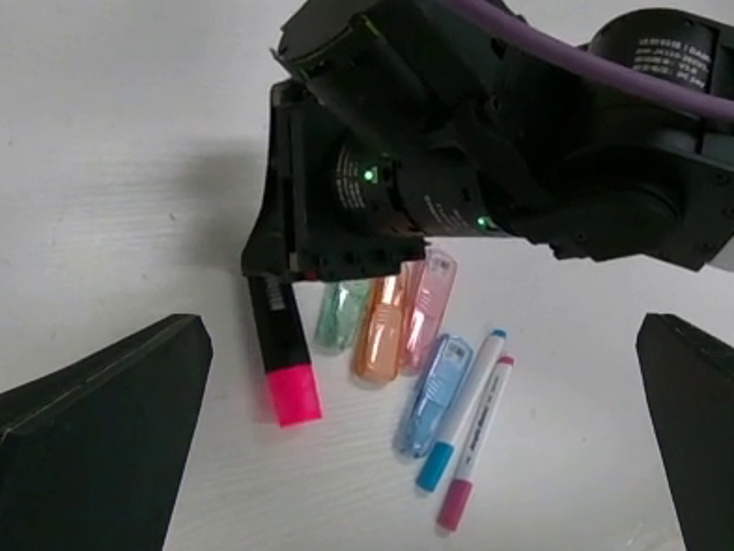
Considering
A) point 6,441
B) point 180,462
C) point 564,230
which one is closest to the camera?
point 6,441

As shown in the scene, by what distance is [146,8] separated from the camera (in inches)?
18.61

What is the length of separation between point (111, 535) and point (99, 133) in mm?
364

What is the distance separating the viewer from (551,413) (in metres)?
0.516

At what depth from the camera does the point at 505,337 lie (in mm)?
514

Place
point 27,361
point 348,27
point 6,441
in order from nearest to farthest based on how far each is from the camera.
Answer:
point 6,441 < point 348,27 < point 27,361

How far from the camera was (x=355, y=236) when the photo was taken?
356mm

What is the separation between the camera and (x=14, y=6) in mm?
439

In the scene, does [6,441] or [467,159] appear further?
[467,159]

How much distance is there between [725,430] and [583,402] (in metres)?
0.449

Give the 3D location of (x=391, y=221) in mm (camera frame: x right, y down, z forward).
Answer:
(11, -24, 320)

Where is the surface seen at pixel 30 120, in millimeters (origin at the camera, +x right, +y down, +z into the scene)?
(-186, -87, 425)

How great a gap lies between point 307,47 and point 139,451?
157 mm

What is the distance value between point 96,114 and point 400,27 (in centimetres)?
27.3

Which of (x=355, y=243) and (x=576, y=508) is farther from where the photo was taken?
(x=576, y=508)

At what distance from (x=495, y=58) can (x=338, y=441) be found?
0.904 ft

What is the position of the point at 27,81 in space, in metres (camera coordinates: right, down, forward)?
(-0.191, -0.110, 0.431)

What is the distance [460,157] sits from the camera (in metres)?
0.263

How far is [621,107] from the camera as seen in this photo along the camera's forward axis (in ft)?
0.739

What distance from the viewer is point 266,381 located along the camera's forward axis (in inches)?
17.30

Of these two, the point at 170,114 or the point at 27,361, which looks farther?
the point at 170,114

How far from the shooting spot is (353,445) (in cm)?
45.0

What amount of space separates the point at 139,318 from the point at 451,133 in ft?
0.788
